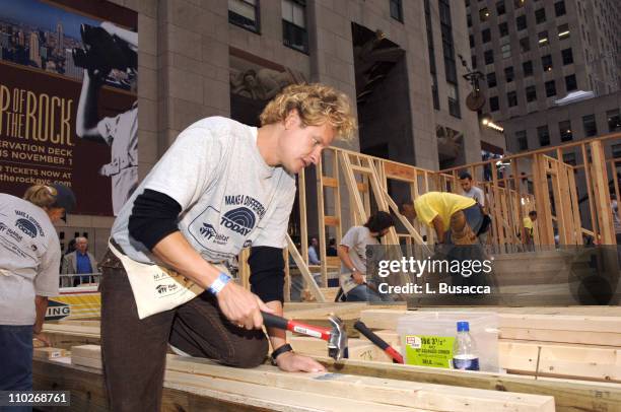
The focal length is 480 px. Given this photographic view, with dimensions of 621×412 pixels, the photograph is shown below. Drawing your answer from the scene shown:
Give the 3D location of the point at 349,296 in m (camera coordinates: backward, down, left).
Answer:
(-7.44, 1.42, -0.61)

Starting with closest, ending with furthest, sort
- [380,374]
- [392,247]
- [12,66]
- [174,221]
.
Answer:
1. [174,221]
2. [380,374]
3. [392,247]
4. [12,66]

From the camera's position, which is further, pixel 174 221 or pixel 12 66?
pixel 12 66

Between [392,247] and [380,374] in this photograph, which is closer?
[380,374]

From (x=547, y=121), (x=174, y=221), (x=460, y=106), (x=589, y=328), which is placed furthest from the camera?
(x=547, y=121)

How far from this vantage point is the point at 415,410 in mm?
1793

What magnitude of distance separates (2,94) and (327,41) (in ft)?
41.0

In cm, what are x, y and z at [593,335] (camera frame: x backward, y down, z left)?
(-296, 81, -176)

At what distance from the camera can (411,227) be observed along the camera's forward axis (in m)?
10.3

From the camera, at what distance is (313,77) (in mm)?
19438

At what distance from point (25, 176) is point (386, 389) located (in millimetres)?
12358

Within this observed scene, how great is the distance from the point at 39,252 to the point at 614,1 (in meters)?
86.7

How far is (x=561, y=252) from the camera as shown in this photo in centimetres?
878

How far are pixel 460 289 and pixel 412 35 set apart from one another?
20627mm

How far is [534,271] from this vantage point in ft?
29.3

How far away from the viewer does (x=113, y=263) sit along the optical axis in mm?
2340

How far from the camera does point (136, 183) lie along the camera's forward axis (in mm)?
13375

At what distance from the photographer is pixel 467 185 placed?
1071cm

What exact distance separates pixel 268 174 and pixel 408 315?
1.80 m

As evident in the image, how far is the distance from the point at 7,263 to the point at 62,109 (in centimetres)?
1095

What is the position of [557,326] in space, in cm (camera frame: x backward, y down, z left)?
(-314, 79, -163)

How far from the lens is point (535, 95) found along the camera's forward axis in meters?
57.5

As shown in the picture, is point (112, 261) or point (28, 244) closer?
point (112, 261)
